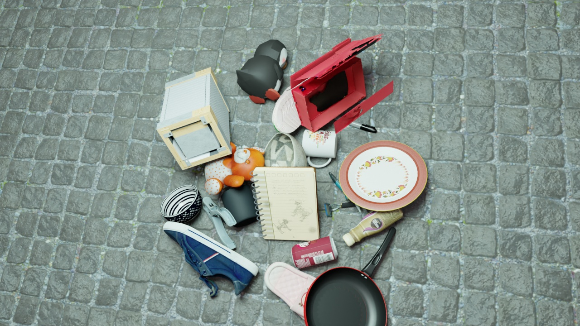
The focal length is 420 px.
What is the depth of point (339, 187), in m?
1.125
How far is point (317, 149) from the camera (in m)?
1.135
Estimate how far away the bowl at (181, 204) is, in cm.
118.6
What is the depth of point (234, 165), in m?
1.093
